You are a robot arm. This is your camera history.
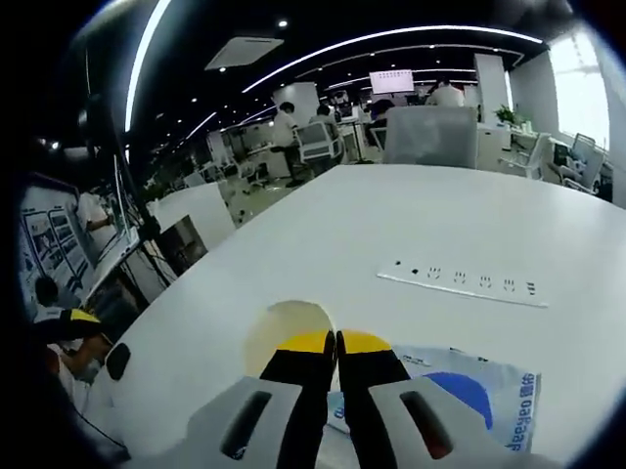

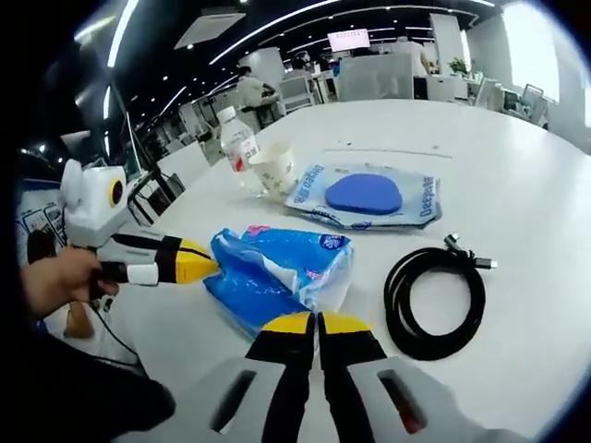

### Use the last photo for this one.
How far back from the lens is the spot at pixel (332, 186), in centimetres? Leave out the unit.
29.5

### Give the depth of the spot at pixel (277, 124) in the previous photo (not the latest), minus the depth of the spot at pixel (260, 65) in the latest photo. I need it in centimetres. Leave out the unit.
-65.5

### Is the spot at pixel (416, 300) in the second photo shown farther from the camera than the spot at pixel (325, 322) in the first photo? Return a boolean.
true

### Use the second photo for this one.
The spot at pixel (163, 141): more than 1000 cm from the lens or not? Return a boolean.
false

